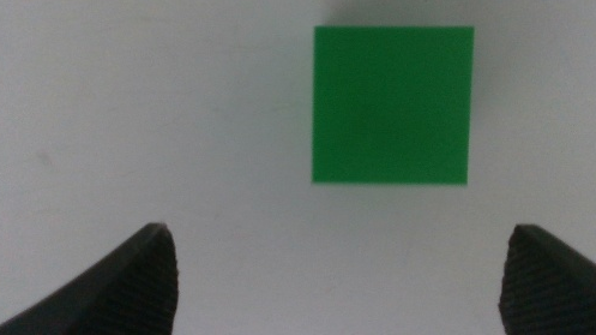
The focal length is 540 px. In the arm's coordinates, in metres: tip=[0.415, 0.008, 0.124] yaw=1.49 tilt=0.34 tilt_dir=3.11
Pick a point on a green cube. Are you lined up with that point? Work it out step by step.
Green cube: at (391, 71)
Where the gripper would land: (329, 198)
Gap right in the picture ≈ 0.017 m
Gap up in the picture ≈ 0.047 m
Picture right, in the arm's axes = (cos(yaw), sin(yaw)) = (cos(1.49), sin(1.49)) = (0.081, 0.997)
Picture up, in the arm's axes = (-sin(yaw), cos(yaw)) = (-0.997, 0.081)
Move = gap right × picture right + gap up × picture up = 0.017 × (0.081, 0.997) + 0.047 × (-0.997, 0.081) = (-0.045, 0.021) m
Goal = tip + move = (0.415, 0.008) + (-0.045, 0.021) = (0.370, 0.029) m
Length of the move = √((-0.045)² + 0.021²) = 0.050 m
Lined up (within 0.02 m)? 0.050 ≥ 0.02, so no
